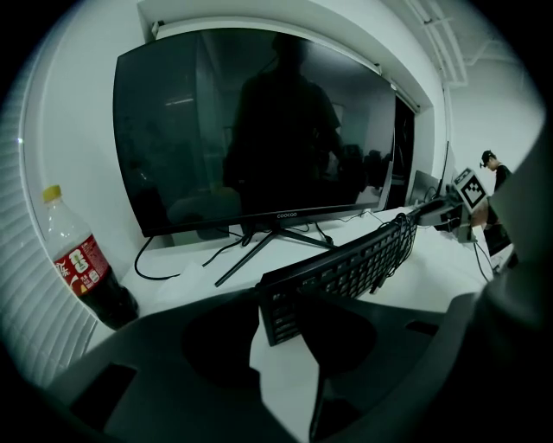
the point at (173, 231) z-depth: 225 mm
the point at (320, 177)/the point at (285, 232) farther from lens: the point at (285, 232)
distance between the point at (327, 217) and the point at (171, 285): 523 mm
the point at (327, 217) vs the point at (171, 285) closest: the point at (171, 285)
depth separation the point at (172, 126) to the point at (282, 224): 290 mm
